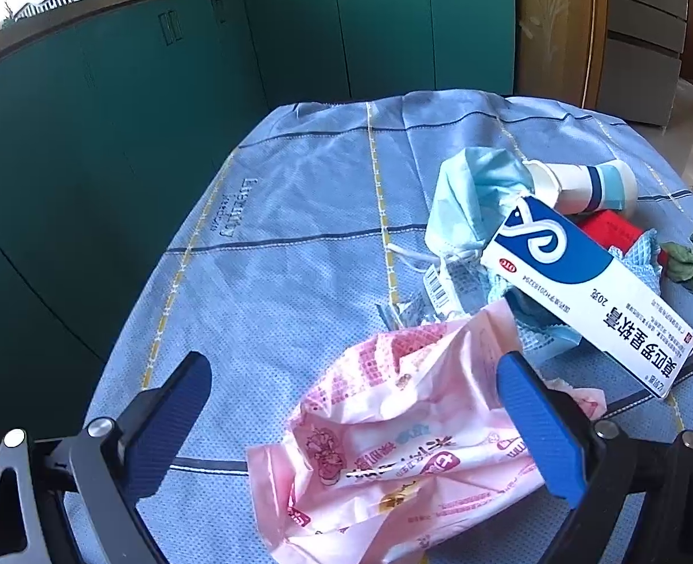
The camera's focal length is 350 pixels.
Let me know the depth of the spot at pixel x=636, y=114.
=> 124.5 centimeters
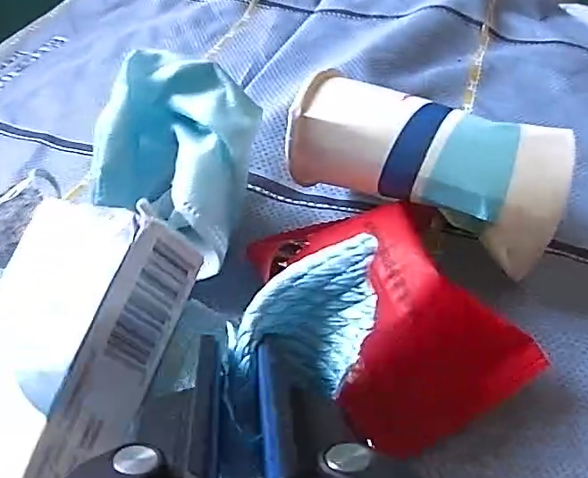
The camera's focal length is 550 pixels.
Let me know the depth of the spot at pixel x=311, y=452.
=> 8.4 centimeters
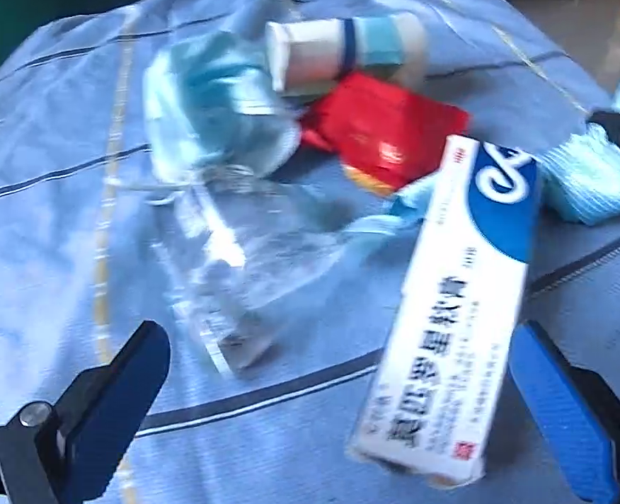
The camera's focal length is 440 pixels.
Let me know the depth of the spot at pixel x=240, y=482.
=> 13.4 centimeters
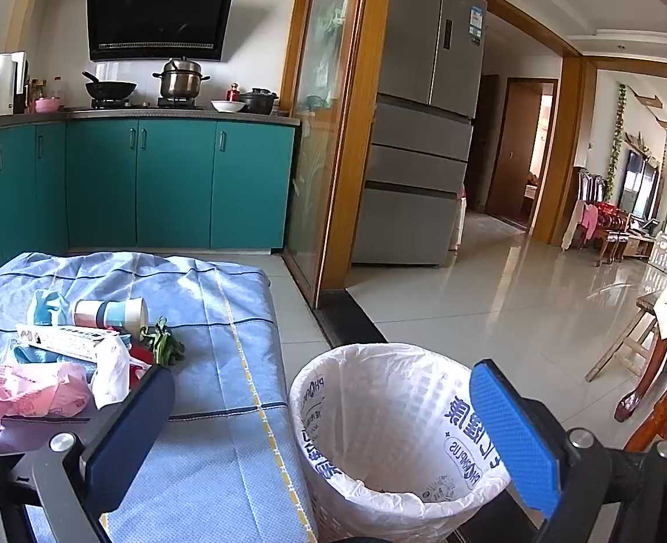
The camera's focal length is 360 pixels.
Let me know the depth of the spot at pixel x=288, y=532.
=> 21.2 centimeters
